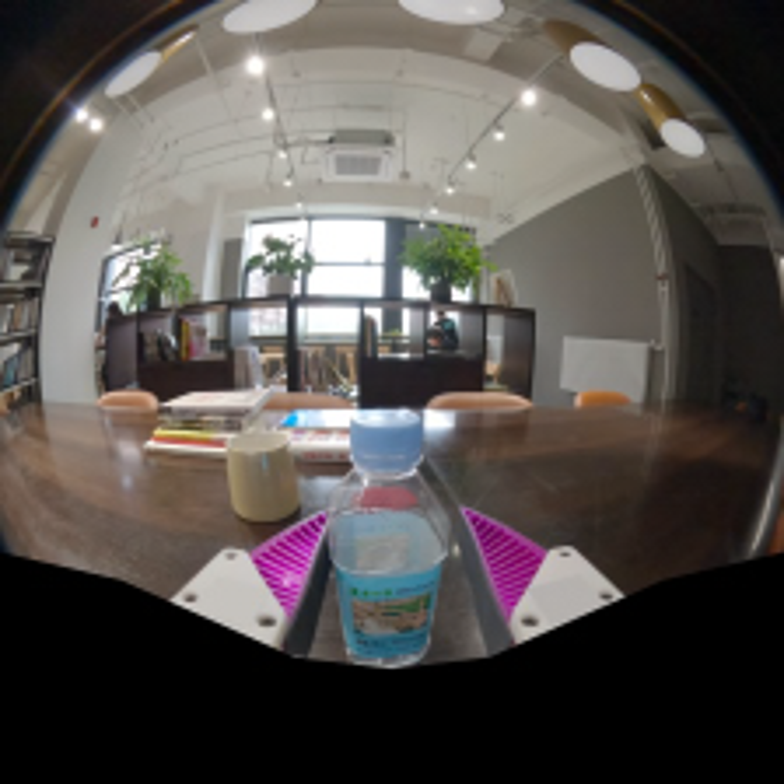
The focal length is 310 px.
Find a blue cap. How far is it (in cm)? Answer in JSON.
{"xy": [386, 442], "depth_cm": 12.3}
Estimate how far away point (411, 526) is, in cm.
12.3
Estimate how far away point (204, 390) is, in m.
1.57
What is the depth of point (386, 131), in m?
2.64
